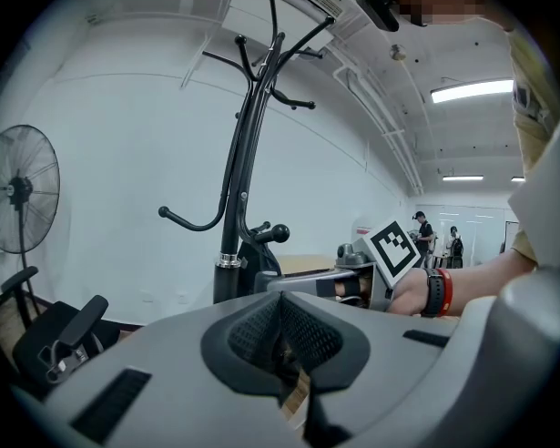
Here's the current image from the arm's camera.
What is the depth value of the coat stand located at (233, 212)? Tell me briefly.
Looks like 23.8 cm.
Depth to point (247, 114), please. Tell me briefly.
Roughly 24.2 cm.
Please report the distance between the lens and point (181, 163). Answer in a sentence.
I'd estimate 84.5 cm.
depth of point (394, 145)
Answer in a sentence.
The depth is 190.5 cm.
How much farther from the viewer is point (213, 232) than point (242, 193)? Tell me briefly.
Roughly 77.2 cm farther from the camera.
I'd like the distance from the camera to point (237, 201). Tell me briefly.
About 23.8 cm from the camera.
Give me the depth of point (298, 208). Tell me briefly.
140.3 cm, roughly.
Please compute the straight-line distance between point (237, 201) and the coat stand located at (233, 212). Tell me briefly.
2.0 cm or so.
